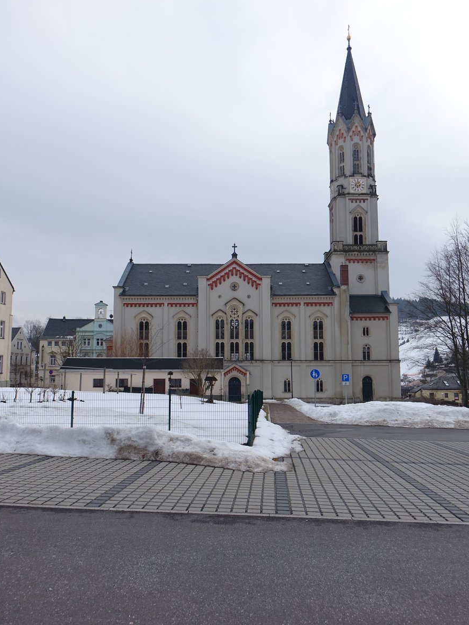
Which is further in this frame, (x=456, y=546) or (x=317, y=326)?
(x=317, y=326)

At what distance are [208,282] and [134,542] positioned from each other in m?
48.0

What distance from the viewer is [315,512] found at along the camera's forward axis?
7.21 m

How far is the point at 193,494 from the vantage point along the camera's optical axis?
318 inches

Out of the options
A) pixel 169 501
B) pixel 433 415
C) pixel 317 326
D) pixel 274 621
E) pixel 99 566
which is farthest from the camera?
pixel 317 326

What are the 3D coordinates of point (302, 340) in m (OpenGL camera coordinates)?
(7.71, -3.22, -52.31)

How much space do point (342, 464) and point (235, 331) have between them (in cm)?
4160

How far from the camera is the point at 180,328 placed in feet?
177

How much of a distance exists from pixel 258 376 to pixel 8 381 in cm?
2502

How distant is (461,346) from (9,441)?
1254 inches

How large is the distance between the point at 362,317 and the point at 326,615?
51.0 meters

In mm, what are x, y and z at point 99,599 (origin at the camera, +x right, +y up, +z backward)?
(-1267, -2706, -4330)

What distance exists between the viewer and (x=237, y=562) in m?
5.25

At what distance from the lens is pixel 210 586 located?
4616 millimetres

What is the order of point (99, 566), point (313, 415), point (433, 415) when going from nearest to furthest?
point (99, 566) < point (433, 415) < point (313, 415)

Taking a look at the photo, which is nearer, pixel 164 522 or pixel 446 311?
pixel 164 522

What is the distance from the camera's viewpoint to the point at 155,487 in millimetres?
8512

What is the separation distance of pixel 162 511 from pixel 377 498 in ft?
12.3

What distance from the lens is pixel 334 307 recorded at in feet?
174

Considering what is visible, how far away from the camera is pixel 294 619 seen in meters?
4.04

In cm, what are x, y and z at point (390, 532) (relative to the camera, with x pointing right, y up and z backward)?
(216, -305, -639)

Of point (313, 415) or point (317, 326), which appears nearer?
point (313, 415)

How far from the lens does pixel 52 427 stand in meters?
12.0
